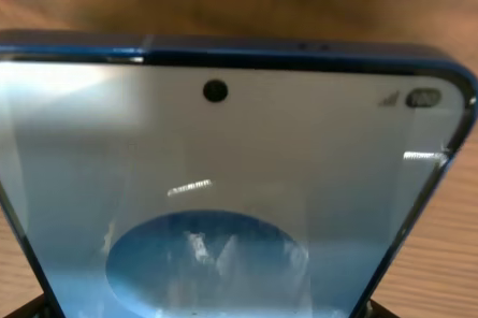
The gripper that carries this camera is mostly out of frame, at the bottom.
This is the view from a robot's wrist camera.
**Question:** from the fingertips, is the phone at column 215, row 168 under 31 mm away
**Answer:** no

